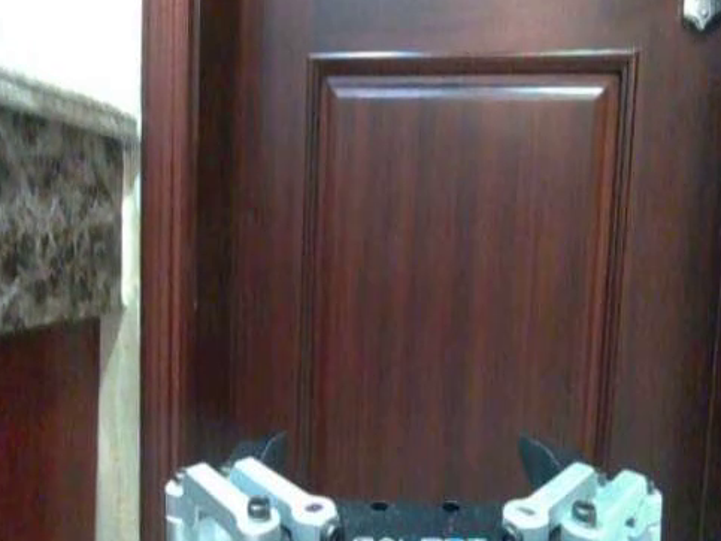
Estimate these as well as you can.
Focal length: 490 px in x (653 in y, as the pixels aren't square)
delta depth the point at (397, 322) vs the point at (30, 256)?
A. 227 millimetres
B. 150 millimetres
B
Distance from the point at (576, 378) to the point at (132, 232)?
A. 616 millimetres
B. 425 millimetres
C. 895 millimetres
A
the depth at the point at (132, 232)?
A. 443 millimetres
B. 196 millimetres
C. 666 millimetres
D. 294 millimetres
C
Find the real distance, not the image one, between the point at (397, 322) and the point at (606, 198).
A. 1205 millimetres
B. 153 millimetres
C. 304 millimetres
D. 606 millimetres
C
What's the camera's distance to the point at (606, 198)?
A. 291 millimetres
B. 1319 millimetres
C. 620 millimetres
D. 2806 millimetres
C
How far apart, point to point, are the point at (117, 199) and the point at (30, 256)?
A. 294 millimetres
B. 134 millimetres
B
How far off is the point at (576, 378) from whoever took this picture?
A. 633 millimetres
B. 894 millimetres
A
